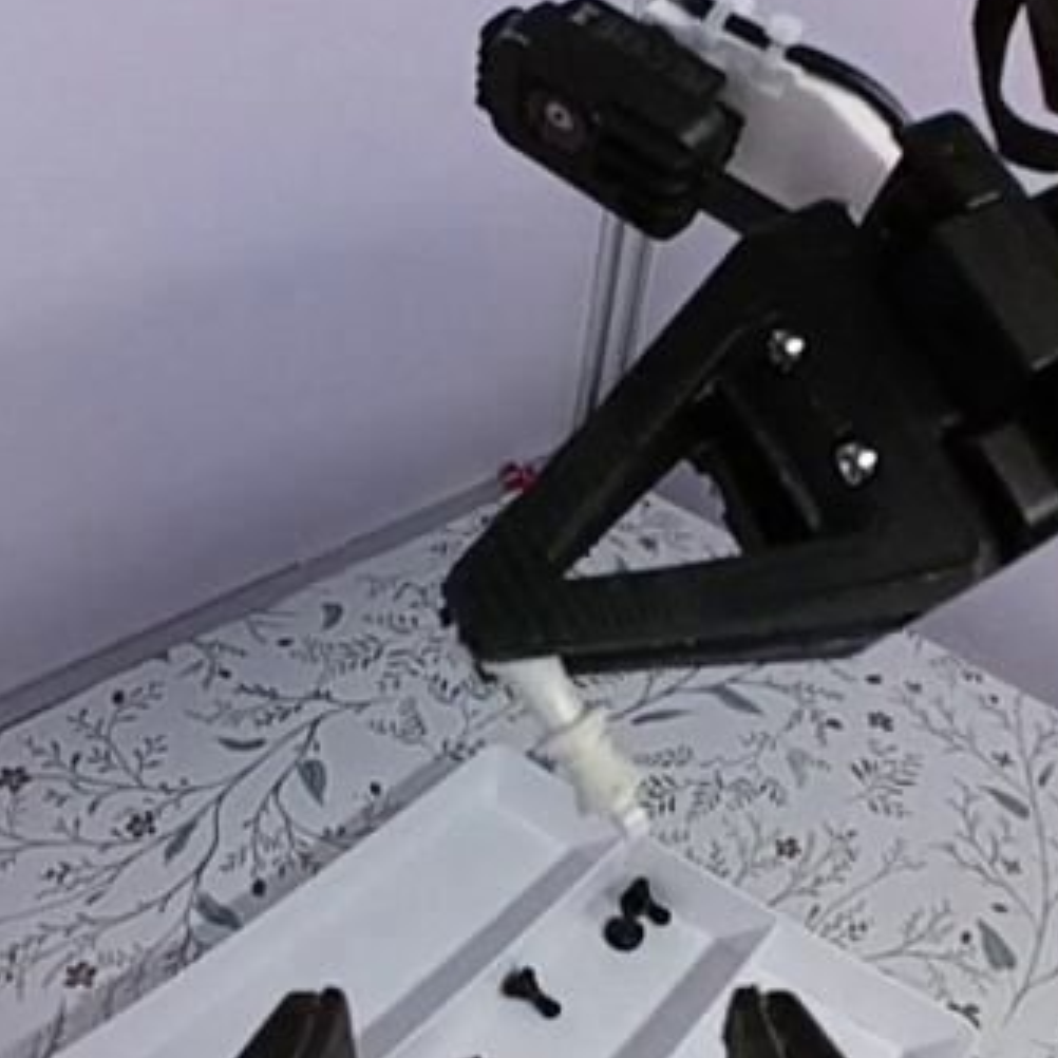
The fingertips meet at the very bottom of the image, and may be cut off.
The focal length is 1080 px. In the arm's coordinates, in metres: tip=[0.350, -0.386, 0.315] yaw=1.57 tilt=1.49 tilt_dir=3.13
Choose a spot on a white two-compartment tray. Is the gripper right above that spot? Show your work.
White two-compartment tray: pixel (489, 879)
Where the gripper would land: below the picture
Offset right in the picture: about 0.018 m
Offset up in the picture: about 0.267 m
Picture right, in the arm's axes = (cos(yaw), sin(yaw)) = (cos(1.57), sin(1.57)) = (0.001, 1.000)
Picture up, in the arm's axes = (-sin(yaw), cos(yaw)) = (-1.000, 0.001)
Move = offset right * picture right + offset up * picture up = 0.018 * (0.001, 1.000) + 0.267 * (-1.000, 0.001) = (-0.267, 0.018) m
Goal = tip + move = (0.350, -0.386) + (-0.267, 0.018) = (0.083, -0.368) m
Length of the move = sqrt((-0.267)^2 + 0.018^2) = 0.268 m
Lined up (within 0.02 m)? 0.268 >= 0.02, so no
